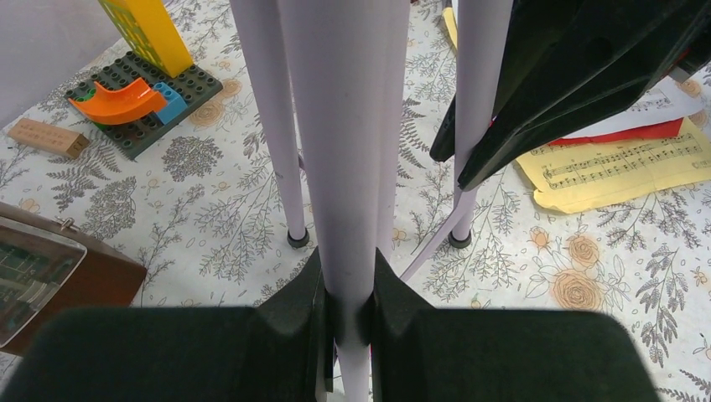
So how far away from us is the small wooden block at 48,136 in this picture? 0.374 m.
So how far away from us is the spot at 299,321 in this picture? 0.071 m.
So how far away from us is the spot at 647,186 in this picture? 0.346 m.
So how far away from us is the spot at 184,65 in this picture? 0.415 m.
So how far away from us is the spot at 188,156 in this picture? 0.378 m.
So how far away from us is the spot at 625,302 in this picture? 0.303 m.
